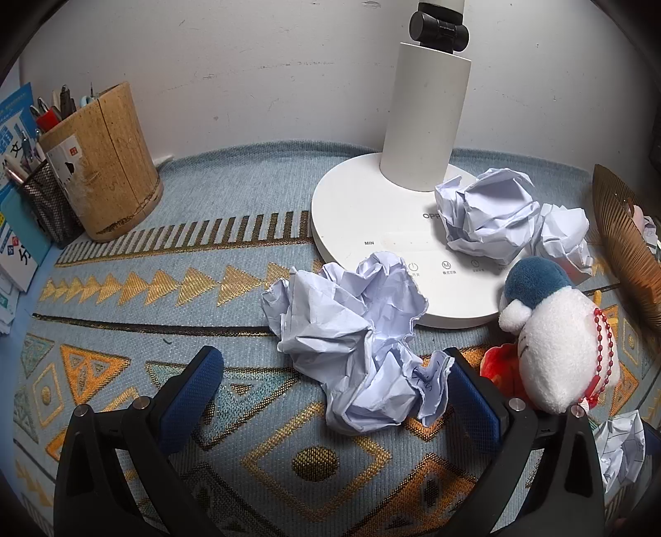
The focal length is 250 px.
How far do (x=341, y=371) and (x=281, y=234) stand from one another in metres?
0.102

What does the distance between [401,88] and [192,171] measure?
0.204 metres

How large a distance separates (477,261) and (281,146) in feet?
0.623

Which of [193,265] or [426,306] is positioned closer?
[426,306]

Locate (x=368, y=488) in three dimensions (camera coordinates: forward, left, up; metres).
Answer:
(0.077, -0.017, -0.089)

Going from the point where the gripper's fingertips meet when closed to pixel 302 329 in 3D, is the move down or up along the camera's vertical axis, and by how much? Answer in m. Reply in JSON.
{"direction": "up", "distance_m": 0.018}

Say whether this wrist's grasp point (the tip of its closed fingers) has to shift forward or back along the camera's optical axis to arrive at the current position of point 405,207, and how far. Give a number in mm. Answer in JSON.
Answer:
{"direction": "forward", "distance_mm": 23}

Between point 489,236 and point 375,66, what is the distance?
0.547ft

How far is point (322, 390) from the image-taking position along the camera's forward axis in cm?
10.5

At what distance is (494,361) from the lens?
0.338 feet

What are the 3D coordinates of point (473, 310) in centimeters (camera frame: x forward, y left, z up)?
(11.0, -7.1, -1.7)

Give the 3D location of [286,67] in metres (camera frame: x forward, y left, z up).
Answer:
(0.152, 0.033, 0.168)

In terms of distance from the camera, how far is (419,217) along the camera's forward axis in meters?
0.148

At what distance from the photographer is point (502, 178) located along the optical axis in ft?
0.312

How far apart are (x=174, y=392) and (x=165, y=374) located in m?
0.049

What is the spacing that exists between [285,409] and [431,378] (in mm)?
63

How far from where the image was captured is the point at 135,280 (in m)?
0.138

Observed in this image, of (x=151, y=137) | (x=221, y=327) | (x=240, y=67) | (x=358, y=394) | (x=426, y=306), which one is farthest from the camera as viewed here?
(x=151, y=137)

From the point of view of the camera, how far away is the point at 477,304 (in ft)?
0.366

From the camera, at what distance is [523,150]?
200 mm

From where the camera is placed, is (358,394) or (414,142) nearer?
(358,394)

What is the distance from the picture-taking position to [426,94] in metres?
0.111

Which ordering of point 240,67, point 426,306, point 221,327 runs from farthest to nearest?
point 240,67
point 221,327
point 426,306

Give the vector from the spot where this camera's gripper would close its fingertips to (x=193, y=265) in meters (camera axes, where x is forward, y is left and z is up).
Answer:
(0.016, 0.086, 0.041)

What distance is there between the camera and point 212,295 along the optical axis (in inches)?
5.26

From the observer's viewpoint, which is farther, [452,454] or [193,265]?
[193,265]

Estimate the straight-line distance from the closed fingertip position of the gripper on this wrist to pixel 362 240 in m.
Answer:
0.057
